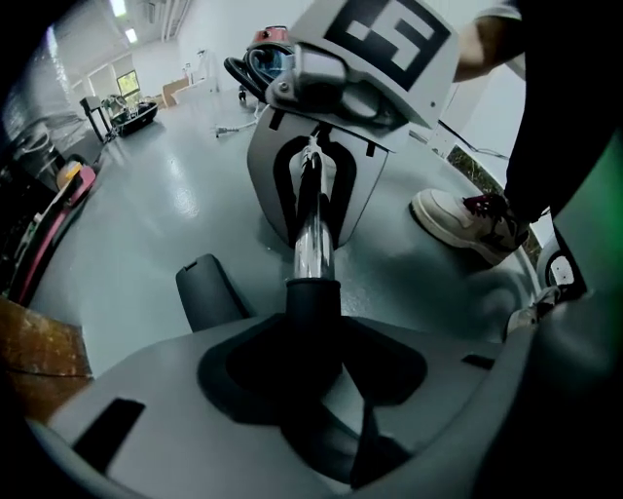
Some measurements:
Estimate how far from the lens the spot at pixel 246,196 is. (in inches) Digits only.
7.8
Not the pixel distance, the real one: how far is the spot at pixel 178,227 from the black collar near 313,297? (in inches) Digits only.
8.0
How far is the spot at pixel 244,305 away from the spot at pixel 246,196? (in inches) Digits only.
6.0
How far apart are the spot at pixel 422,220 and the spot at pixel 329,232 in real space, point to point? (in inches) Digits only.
8.0
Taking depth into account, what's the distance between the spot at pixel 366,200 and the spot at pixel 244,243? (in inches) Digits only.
5.4
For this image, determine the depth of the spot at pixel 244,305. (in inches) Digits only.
5.0
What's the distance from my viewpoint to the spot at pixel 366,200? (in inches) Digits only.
4.4
